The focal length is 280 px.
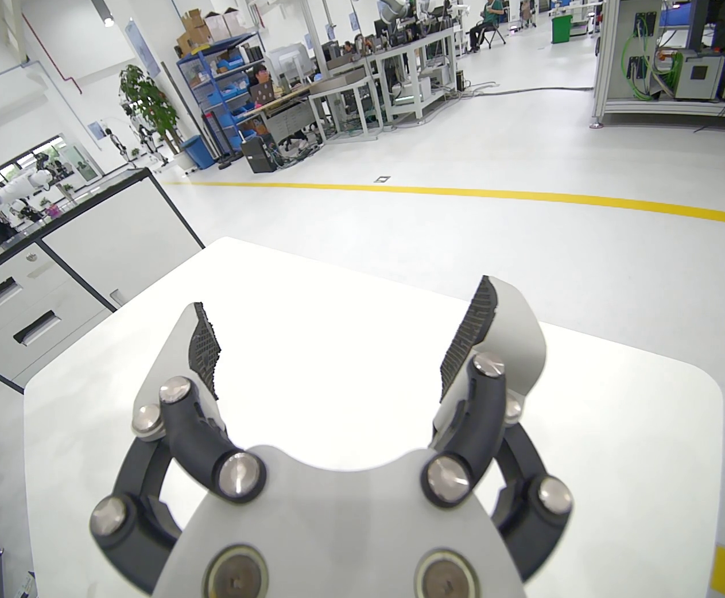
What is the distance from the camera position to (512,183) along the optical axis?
1789 mm

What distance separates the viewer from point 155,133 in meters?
4.908

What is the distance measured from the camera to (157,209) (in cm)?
85.7

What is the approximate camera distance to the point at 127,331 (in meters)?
0.573

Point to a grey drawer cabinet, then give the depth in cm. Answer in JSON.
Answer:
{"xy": [69, 265], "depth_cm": 71.4}

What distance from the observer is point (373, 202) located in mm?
2110

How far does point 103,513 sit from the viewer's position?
0.057 m

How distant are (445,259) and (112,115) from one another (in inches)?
276.98

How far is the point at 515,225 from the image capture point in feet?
4.901

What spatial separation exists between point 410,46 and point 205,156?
368.6 cm

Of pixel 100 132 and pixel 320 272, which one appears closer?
pixel 320 272

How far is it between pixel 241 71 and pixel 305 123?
1.577 metres

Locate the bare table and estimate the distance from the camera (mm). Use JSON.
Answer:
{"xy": [597, 408], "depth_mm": 263}

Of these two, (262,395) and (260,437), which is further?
(262,395)

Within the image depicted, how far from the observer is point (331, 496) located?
0.186 ft

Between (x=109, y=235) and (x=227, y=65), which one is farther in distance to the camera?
(x=227, y=65)

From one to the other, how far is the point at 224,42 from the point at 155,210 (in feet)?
15.394

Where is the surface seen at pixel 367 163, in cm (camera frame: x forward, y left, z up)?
(269.6, -3.7, 135.6)

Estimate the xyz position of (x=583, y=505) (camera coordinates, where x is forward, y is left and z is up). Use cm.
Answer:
(21.7, -18.0, -16.8)
